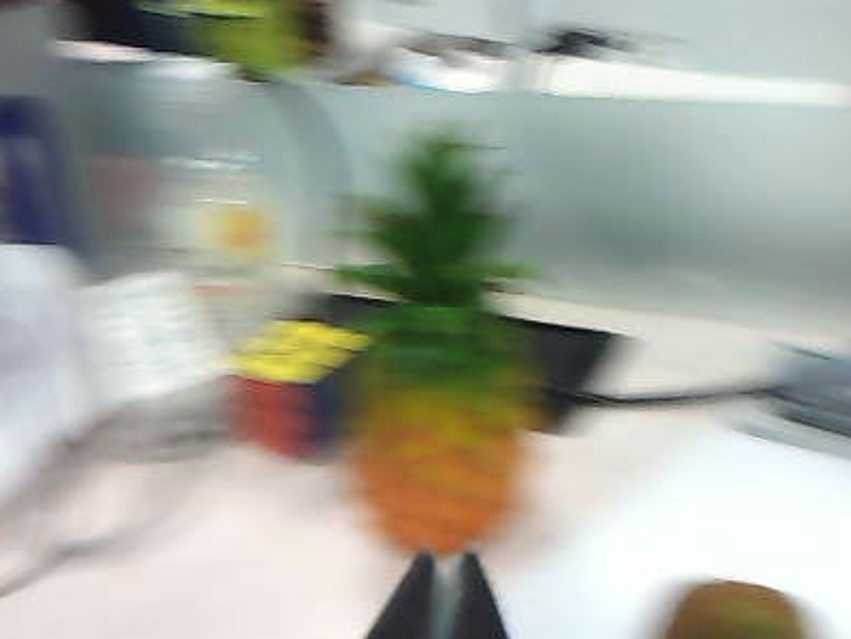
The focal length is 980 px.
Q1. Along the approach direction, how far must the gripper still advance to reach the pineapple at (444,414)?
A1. 27.9 centimetres

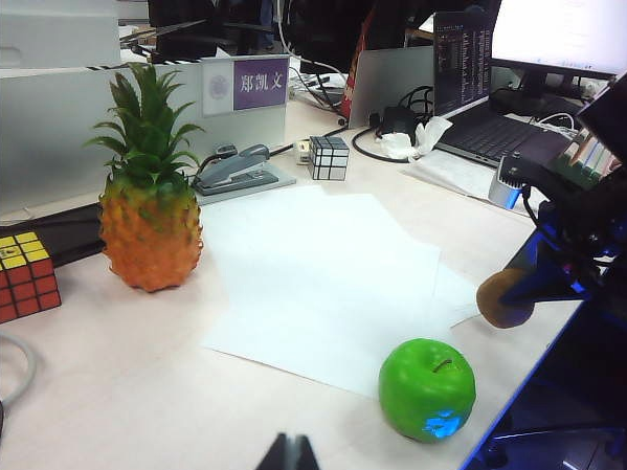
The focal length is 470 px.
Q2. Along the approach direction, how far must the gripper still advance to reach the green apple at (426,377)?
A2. 21.3 centimetres

